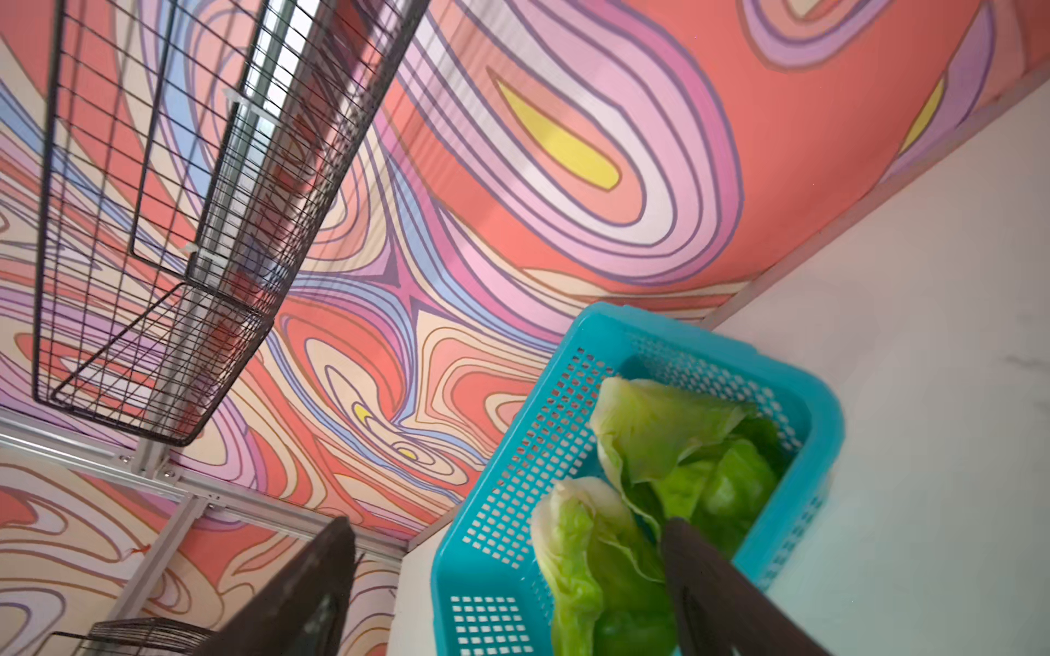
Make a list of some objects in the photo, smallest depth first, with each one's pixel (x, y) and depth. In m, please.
green lettuce: [713, 463]; 0.240 m
green lettuce: [604, 578]; 0.245 m
black wire basket: [196, 152]; 0.339 m
turquoise plastic basket: [491, 596]; 0.410 m

